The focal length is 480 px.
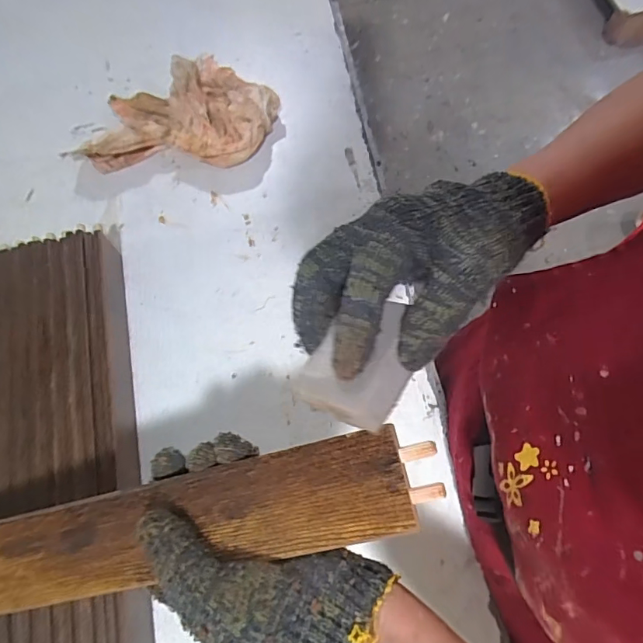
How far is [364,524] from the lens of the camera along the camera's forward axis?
9.46 inches

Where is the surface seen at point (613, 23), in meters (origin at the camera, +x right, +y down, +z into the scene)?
(1.032, -1.052, 1.681)

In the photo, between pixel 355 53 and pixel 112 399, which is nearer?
pixel 112 399

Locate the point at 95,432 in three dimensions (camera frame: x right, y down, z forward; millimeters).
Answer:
(-188, 92, 396)

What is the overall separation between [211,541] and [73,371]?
231 mm

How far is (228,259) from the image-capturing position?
50.5cm

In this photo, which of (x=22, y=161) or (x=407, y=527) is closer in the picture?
(x=407, y=527)

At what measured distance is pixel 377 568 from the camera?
9.74 inches

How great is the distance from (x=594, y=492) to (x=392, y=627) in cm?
11.5

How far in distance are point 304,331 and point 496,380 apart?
0.122 metres

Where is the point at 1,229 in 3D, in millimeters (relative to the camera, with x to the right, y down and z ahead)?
(-355, -102, 529)

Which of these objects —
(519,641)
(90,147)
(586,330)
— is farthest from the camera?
(90,147)

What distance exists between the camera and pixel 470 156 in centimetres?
161.7

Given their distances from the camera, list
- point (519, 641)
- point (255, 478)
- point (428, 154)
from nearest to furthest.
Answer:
point (255, 478) → point (519, 641) → point (428, 154)

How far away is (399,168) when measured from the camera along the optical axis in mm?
1551

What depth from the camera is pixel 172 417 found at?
45.1 centimetres

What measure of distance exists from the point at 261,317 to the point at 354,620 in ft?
1.004

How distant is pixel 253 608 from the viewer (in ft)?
0.737

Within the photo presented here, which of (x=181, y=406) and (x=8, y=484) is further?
(x=181, y=406)

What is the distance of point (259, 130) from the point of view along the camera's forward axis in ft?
1.725

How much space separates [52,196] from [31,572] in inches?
16.16

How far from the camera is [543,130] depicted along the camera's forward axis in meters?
1.661

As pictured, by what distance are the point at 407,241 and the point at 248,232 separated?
0.309 meters
